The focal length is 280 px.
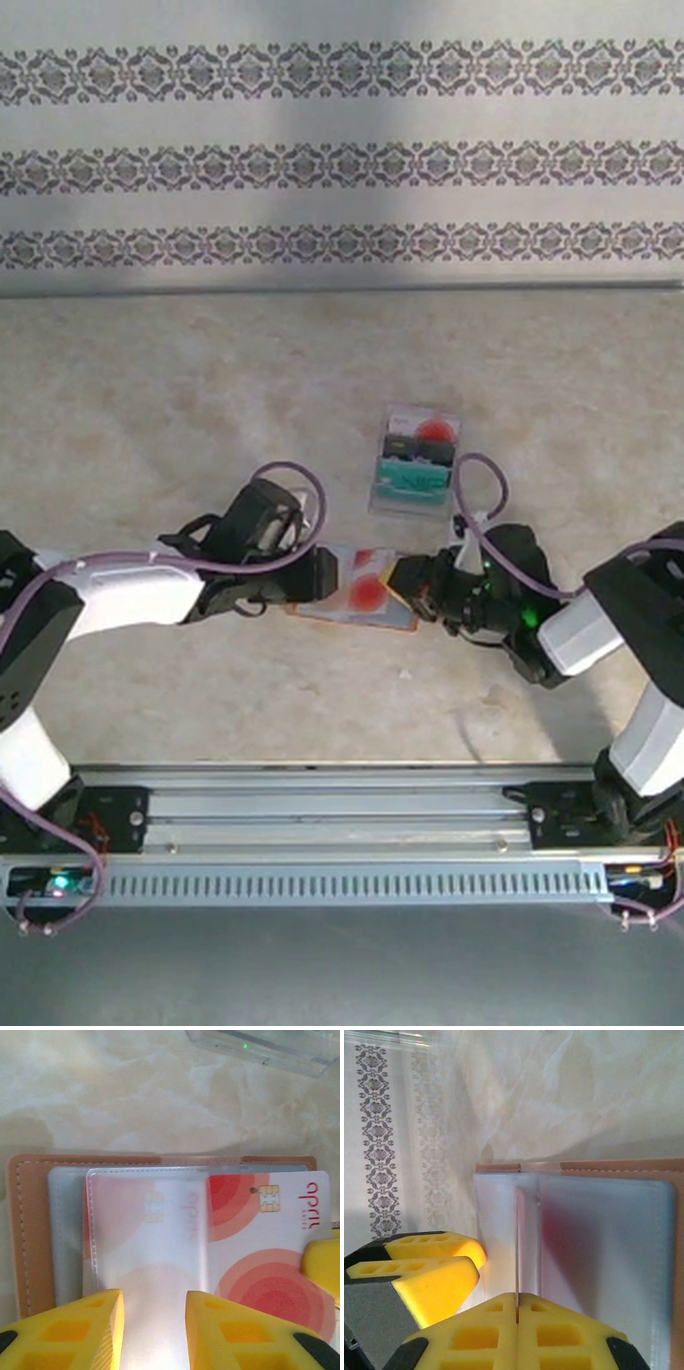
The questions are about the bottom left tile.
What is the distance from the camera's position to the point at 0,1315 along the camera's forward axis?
86 mm

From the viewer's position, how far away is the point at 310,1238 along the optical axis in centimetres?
12.5

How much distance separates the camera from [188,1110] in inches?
5.06

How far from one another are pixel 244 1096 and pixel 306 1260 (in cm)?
8.7

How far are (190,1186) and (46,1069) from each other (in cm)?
6.7

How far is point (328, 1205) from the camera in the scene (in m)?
0.128

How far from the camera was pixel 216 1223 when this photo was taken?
0.375 feet

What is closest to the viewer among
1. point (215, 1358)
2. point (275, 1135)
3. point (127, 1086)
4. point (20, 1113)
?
point (215, 1358)

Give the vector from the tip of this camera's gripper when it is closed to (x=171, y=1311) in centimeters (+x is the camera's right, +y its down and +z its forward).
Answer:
(0.6, 0.8, 1.5)

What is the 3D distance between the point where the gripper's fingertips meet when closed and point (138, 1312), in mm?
12

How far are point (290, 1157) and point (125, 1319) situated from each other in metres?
0.128

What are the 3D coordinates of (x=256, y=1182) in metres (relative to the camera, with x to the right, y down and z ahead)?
(0.035, -0.007, 0.117)

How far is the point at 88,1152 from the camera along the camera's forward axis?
0.337 ft

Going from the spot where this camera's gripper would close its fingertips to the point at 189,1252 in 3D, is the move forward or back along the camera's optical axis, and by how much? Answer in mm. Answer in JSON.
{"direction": "forward", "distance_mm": 17}

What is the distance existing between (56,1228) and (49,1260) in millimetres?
12

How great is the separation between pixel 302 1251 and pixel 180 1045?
0.107 metres

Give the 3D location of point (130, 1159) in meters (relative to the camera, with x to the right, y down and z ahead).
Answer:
(-0.016, -0.016, 0.112)

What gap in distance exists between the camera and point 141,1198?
0.101m

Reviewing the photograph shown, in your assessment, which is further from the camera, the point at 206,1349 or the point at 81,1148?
the point at 81,1148

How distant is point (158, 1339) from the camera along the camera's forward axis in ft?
0.347

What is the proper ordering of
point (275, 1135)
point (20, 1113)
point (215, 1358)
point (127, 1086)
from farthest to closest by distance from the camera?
point (275, 1135) > point (127, 1086) > point (20, 1113) > point (215, 1358)

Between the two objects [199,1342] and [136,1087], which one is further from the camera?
[136,1087]

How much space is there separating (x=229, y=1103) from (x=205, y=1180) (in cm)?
5.2

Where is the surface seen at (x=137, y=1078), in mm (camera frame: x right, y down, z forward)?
(-14, -50, 115)

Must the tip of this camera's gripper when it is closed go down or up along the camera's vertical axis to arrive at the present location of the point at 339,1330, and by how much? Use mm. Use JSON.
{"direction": "down", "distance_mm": 52}

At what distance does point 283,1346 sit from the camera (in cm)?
6.0

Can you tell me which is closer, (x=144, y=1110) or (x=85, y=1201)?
(x=85, y=1201)
